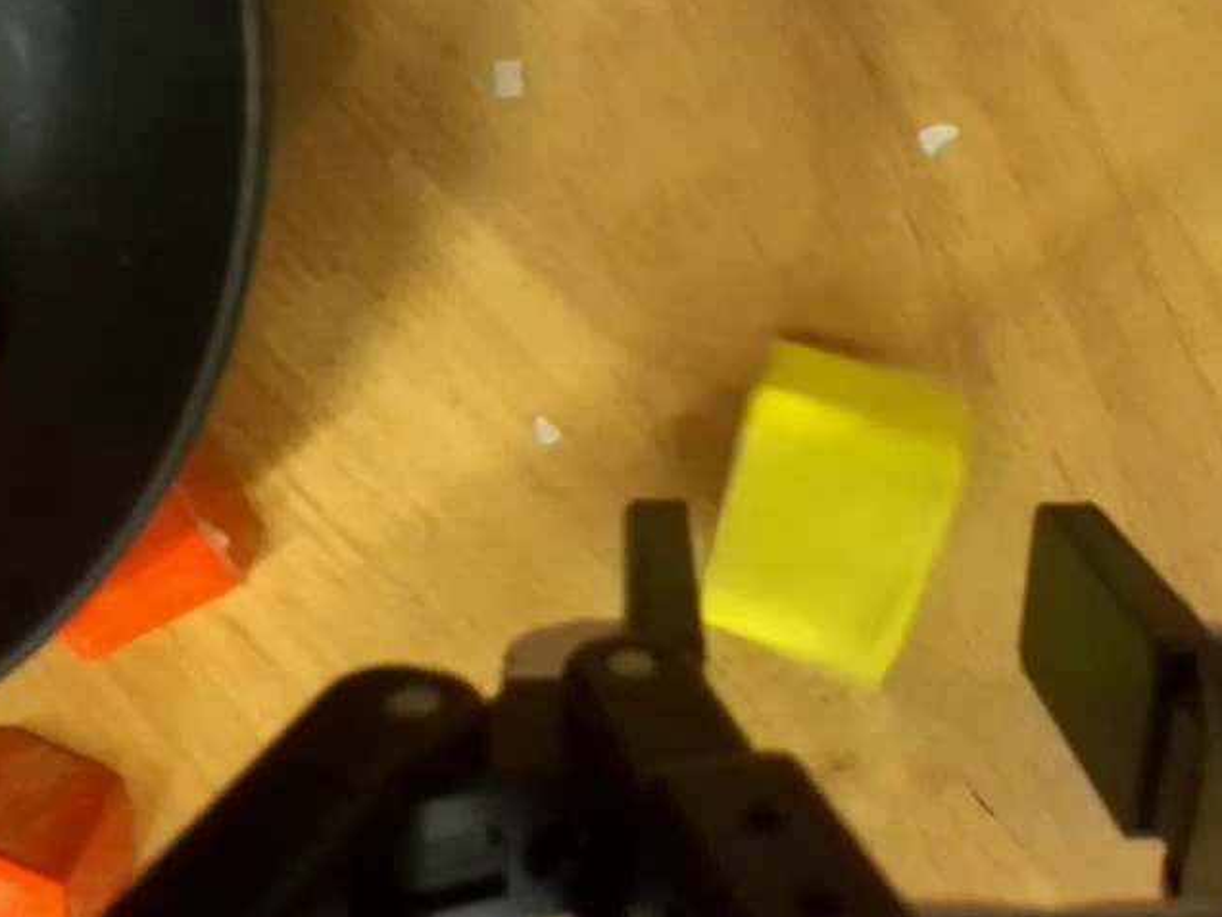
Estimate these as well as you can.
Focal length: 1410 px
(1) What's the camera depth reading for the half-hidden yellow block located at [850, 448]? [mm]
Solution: 174 millimetres
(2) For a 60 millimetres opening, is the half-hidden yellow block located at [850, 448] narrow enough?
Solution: yes
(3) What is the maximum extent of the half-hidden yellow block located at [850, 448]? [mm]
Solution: 39 millimetres
